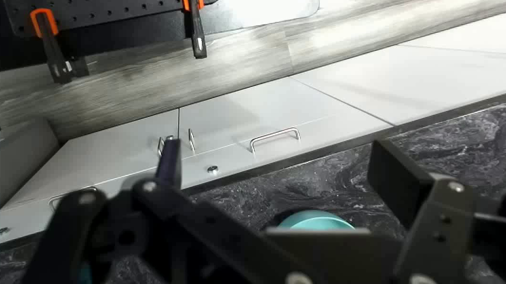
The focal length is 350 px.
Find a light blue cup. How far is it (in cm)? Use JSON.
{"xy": [313, 220], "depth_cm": 58.4}
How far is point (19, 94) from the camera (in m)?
1.40
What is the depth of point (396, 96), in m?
0.81
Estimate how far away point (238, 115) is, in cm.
104.6
